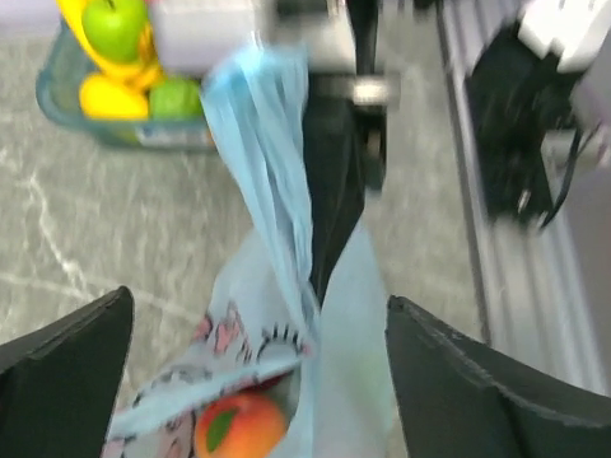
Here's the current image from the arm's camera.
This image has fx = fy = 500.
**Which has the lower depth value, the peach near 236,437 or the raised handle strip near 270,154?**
The raised handle strip.

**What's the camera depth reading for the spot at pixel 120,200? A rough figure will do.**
58 cm.

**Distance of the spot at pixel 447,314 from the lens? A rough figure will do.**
49 cm.

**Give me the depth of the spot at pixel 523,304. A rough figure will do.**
49 cm.

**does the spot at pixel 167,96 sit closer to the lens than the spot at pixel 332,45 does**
No.

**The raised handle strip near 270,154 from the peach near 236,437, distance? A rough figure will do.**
30 cm.

